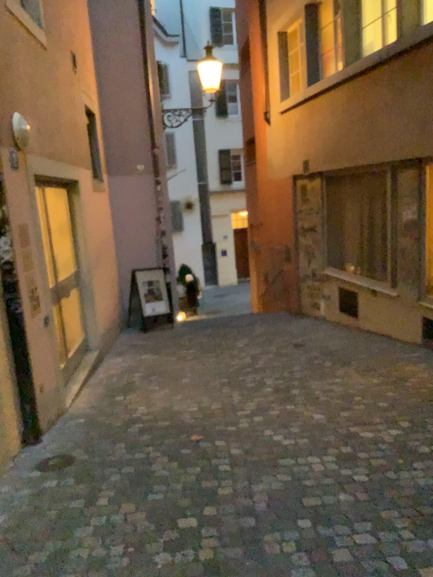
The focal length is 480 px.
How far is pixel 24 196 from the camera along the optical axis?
3.88m

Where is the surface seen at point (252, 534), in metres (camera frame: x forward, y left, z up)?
(2.28, -0.18, -1.19)

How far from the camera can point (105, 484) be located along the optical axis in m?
2.88

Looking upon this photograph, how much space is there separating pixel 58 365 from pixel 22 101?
7.72 feet

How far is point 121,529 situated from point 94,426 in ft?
5.32

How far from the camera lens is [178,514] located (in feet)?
8.18

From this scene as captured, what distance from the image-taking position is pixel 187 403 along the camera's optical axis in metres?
4.36

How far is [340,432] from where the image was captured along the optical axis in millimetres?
3438

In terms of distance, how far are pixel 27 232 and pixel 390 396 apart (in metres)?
3.28

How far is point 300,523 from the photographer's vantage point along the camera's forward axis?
235cm

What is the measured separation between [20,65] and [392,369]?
14.3ft

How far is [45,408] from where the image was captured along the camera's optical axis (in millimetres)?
3980

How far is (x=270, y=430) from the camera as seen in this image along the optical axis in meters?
3.58

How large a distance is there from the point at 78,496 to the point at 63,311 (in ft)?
7.93

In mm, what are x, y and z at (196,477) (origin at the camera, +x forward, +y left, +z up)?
(2887, 116, -1171)

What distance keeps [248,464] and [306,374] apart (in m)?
2.10

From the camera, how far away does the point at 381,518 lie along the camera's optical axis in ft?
7.72

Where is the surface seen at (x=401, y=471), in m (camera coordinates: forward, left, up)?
(2.83, -1.09, -1.11)
